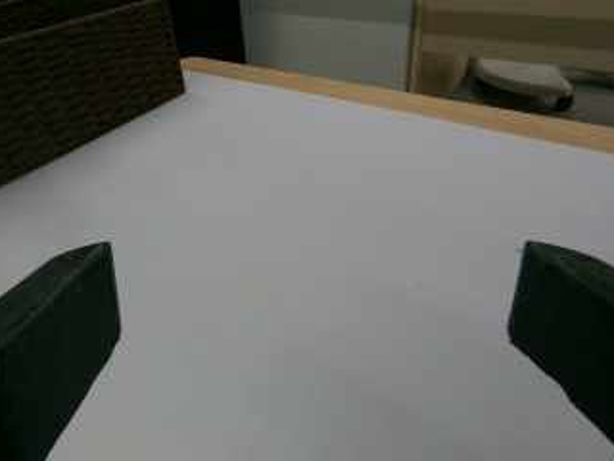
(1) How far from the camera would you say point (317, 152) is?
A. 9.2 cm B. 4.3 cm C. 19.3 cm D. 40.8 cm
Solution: D. 40.8 cm
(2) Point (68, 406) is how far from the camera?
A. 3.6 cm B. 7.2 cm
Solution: B. 7.2 cm
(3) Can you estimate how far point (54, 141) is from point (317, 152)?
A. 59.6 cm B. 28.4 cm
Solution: B. 28.4 cm
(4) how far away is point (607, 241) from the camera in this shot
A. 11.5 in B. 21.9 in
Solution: A. 11.5 in
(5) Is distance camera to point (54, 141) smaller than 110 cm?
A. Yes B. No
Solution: A. Yes
